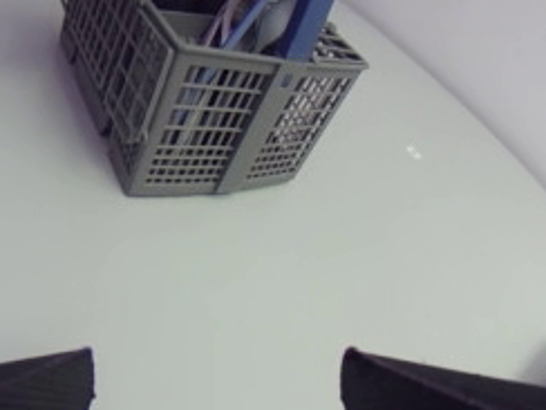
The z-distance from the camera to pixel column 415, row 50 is 0.823 m.
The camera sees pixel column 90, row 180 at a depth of 0.323 m.
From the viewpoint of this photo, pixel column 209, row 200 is 0.358 m away.
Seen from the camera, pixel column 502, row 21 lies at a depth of 0.703 m.
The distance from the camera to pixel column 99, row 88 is 0.322 m.
